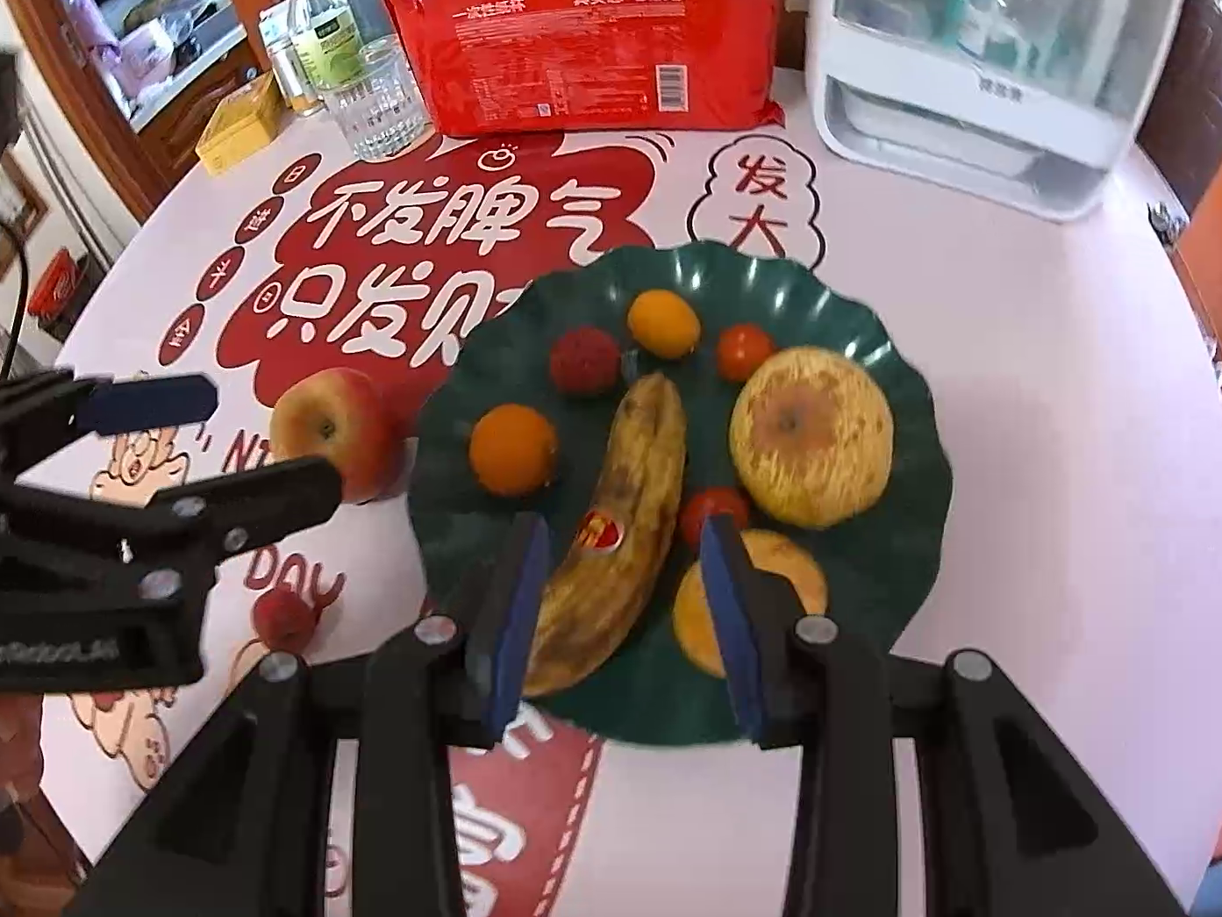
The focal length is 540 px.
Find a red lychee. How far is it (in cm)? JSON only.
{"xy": [582, 358], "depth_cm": 24.9}
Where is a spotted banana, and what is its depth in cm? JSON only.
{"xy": [630, 486], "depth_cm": 20.2}
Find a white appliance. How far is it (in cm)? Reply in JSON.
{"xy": [998, 13], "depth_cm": 21.1}
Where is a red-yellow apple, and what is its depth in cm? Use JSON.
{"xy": [336, 429], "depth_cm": 22.0}
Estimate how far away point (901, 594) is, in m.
0.18
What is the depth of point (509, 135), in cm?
41.0
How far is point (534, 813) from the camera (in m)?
0.17
